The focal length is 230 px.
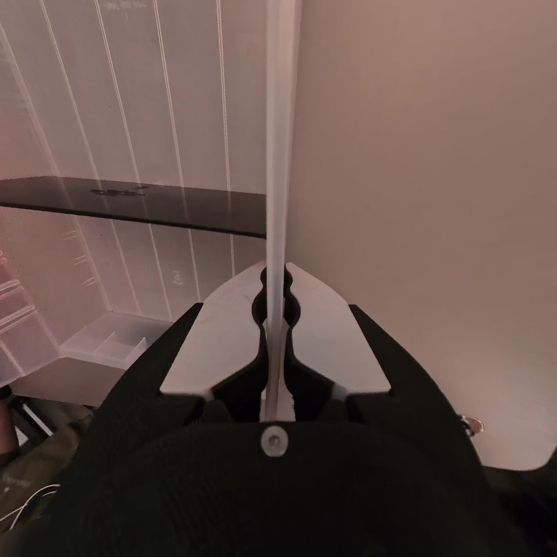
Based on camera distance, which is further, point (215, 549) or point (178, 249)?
point (178, 249)

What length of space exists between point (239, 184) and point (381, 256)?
0.396 feet

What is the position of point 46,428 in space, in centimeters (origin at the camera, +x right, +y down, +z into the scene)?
(-69.0, 44.6, 69.5)

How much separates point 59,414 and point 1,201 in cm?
62.7

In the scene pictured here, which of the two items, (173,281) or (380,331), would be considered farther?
(173,281)

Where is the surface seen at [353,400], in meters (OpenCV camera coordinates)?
(0.020, 0.032, 0.062)

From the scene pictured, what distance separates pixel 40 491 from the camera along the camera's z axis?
382 millimetres

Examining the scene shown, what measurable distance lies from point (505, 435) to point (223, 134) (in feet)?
1.21

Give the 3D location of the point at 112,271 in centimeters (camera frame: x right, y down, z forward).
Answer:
(-15.4, -0.7, 21.6)

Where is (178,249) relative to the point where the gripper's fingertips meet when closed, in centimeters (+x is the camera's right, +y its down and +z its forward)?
(-8.4, -1.8, 5.4)

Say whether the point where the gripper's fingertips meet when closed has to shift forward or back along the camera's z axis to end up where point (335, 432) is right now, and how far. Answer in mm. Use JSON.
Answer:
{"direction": "back", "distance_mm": 93}

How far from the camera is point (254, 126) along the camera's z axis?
0.16 meters

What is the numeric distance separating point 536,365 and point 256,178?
0.874 feet

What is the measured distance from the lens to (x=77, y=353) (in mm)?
201

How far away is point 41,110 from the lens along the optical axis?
180 mm

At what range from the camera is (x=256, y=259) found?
0.630ft

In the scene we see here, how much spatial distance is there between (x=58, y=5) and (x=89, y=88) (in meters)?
0.04

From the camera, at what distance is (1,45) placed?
0.541ft

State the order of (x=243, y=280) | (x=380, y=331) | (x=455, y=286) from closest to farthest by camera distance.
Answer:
(x=380, y=331)
(x=243, y=280)
(x=455, y=286)

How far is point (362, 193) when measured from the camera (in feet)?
0.53

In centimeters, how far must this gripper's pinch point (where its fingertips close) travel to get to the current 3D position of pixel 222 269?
7.3

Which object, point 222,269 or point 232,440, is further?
point 222,269

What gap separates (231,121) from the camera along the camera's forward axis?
15.8 cm

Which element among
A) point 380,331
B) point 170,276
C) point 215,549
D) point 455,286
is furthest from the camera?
point 170,276

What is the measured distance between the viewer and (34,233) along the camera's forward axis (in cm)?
17.4

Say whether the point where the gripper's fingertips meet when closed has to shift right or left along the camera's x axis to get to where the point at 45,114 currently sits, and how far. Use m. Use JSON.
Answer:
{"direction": "left", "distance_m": 0.179}

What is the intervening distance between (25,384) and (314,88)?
0.67 m
